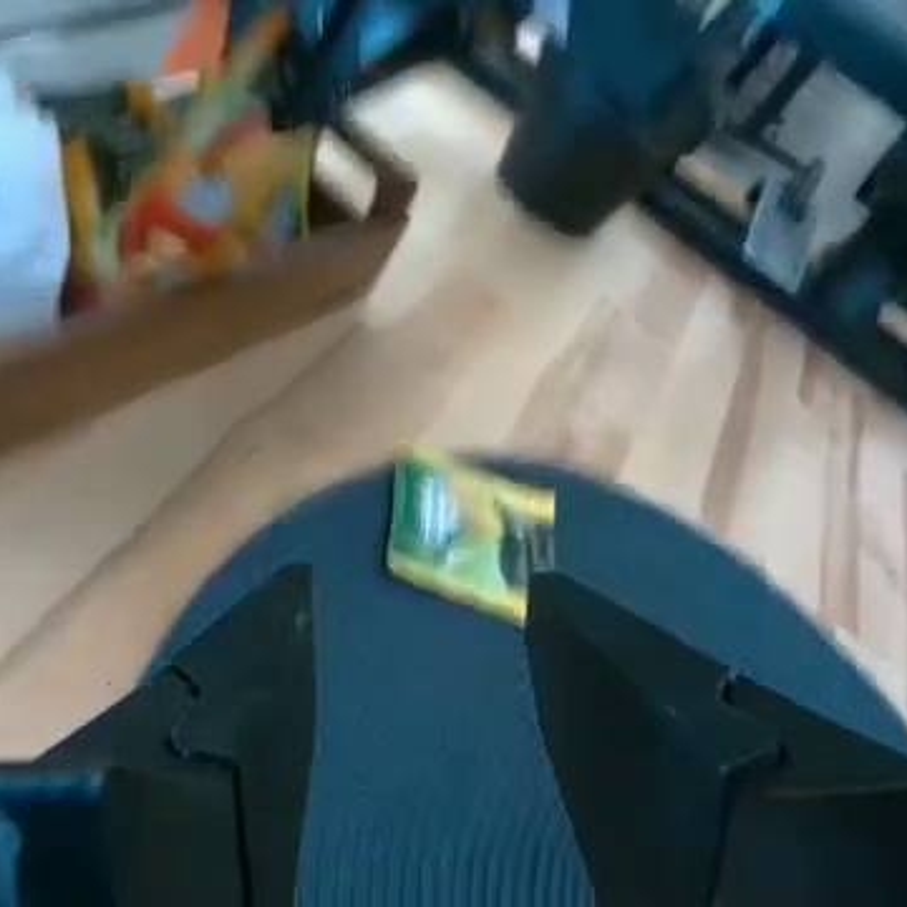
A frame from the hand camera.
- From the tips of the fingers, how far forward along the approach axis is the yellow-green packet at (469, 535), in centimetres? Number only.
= 19.6
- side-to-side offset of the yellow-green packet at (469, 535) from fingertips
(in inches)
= right by 1.3
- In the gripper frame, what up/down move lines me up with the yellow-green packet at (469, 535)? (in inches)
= down by 3.2
